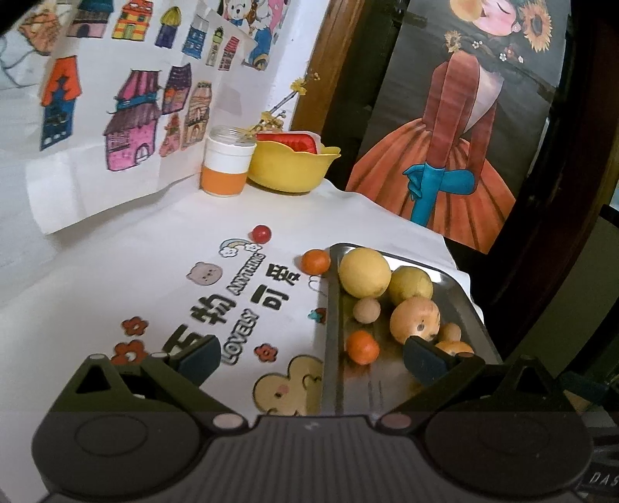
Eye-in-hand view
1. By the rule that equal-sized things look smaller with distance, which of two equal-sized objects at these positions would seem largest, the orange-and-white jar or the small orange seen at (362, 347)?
The small orange.
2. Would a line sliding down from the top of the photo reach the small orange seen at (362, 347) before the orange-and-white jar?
No.
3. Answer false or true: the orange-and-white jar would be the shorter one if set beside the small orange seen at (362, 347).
False.
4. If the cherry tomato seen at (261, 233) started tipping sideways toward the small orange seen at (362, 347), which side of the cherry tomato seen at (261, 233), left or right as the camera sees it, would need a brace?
Right.
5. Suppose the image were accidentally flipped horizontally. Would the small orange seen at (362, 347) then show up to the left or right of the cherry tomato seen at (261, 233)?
Left.
